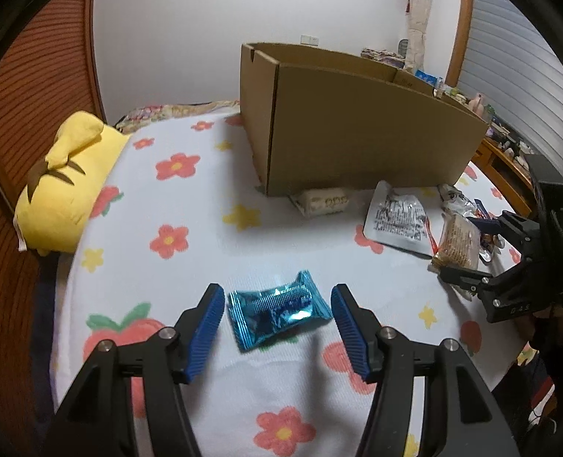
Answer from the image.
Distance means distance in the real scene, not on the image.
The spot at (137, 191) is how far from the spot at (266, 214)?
142mm.
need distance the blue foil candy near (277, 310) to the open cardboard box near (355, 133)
152mm.
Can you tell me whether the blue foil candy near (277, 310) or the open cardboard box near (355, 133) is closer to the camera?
The blue foil candy.
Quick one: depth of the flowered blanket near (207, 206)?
199mm.
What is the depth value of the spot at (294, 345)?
129mm.
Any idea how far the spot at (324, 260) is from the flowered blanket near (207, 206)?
113mm.
